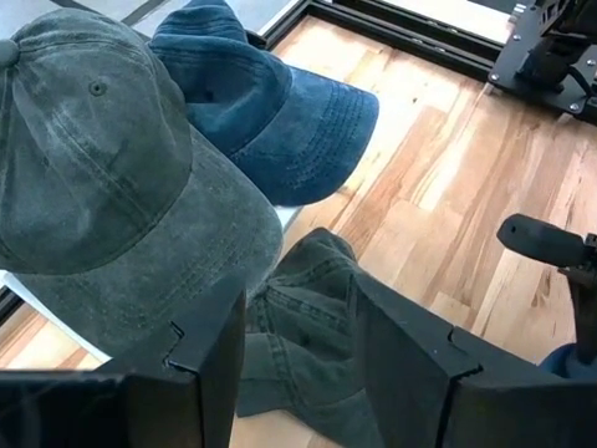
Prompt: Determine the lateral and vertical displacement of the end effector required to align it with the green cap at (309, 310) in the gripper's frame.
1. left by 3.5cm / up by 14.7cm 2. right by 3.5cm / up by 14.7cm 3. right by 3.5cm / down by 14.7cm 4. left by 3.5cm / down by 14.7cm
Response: 3.

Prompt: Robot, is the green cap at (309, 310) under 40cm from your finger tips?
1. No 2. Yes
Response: 2.

